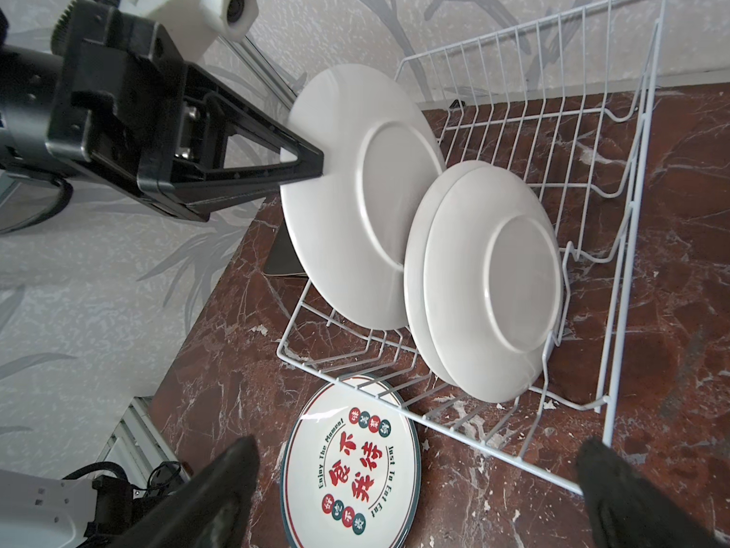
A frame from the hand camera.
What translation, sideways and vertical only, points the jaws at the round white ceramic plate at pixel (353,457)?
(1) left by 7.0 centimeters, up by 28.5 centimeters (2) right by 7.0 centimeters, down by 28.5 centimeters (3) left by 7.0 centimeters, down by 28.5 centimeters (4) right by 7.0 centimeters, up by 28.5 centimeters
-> 3
